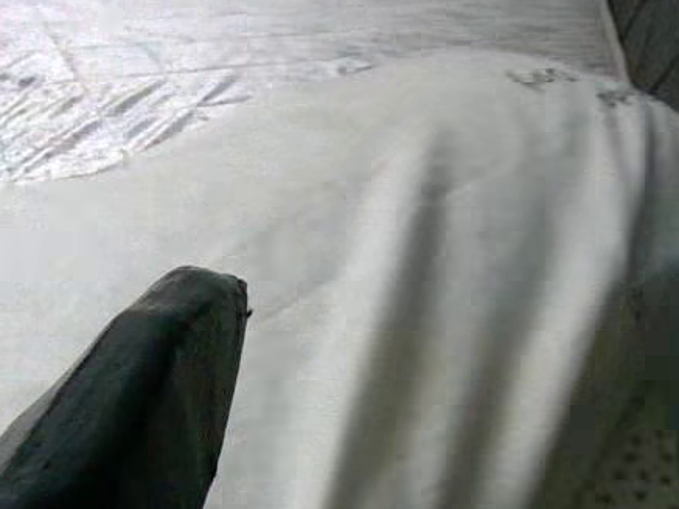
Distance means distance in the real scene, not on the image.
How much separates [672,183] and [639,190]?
0.05 m

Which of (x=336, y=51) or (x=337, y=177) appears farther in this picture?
(x=336, y=51)

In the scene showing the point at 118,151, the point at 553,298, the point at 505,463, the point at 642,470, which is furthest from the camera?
the point at 118,151

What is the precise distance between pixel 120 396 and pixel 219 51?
32.21 inches

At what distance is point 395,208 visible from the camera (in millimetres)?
270

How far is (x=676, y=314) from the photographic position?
8.6cm

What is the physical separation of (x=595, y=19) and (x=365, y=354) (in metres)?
1.03

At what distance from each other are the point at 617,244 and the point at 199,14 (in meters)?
0.79

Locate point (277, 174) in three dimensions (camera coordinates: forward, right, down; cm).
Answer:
(29.1, -2.8, -3.6)

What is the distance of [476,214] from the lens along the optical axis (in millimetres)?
280

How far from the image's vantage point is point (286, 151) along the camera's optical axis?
12.16 inches

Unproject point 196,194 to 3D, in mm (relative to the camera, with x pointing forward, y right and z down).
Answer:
(283, -62, -26)

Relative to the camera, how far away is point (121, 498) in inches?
2.48

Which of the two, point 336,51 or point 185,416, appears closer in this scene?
point 185,416

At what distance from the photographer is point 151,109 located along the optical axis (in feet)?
2.27

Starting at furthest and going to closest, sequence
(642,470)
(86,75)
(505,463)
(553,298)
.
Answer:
(86,75)
(642,470)
(553,298)
(505,463)

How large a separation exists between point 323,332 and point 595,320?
0.12 meters

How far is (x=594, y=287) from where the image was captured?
268mm

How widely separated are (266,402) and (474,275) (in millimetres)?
101

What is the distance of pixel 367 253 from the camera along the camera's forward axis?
0.25m

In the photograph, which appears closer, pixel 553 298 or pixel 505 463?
pixel 505 463

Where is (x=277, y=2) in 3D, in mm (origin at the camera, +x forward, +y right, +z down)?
(989, -94, -390)

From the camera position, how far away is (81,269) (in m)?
0.25
